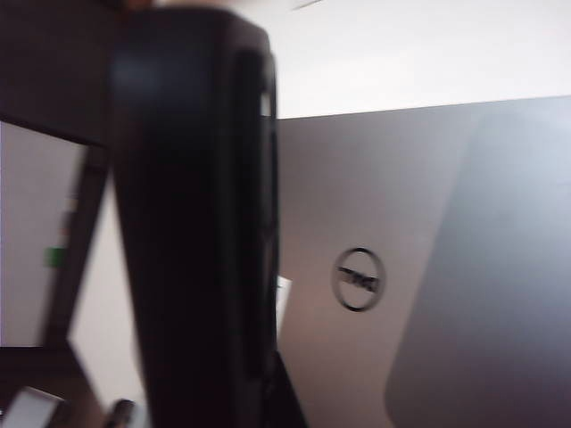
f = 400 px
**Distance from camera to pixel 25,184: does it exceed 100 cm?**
Yes.

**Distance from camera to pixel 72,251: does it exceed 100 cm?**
Yes.

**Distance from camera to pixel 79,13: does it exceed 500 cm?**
No.

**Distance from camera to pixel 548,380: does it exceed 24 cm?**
No.

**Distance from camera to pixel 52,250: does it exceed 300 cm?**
No.

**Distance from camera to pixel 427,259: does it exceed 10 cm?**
Yes.

